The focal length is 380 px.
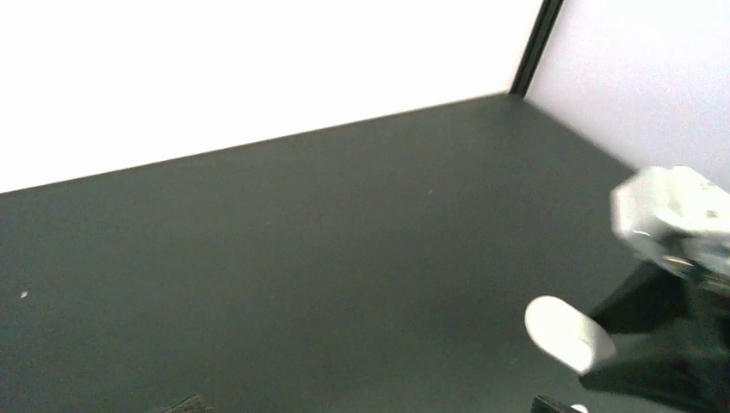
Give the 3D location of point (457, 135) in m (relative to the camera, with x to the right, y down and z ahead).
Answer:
(0.168, -0.139, 0.704)

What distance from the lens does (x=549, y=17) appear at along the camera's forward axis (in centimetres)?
77.7

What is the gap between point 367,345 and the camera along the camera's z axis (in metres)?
0.391

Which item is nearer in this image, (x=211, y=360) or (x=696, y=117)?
(x=211, y=360)

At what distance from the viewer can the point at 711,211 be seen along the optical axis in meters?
0.157

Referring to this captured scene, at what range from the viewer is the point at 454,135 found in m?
0.703

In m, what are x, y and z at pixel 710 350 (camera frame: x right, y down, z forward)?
(0.151, 0.062, 0.163)

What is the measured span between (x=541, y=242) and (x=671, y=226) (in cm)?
38.5

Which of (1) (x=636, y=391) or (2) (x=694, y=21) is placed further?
(2) (x=694, y=21)

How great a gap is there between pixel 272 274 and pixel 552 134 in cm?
60.4

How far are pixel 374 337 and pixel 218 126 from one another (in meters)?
0.428

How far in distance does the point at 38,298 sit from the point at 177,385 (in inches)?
7.74

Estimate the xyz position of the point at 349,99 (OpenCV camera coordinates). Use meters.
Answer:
(-0.034, -0.206, 0.701)

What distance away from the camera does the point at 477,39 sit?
0.750 metres

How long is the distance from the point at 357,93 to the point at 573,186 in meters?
0.412

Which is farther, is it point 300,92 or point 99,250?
point 300,92

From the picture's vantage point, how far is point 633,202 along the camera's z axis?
18.2 cm

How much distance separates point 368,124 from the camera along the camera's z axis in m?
0.709

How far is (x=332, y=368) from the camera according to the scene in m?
0.370

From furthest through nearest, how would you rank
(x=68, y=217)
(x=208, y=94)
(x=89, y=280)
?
(x=208, y=94) → (x=68, y=217) → (x=89, y=280)

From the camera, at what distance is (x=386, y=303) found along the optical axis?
0.429 m

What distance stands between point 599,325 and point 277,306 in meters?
0.305

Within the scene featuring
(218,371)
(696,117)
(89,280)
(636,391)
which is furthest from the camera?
(696,117)
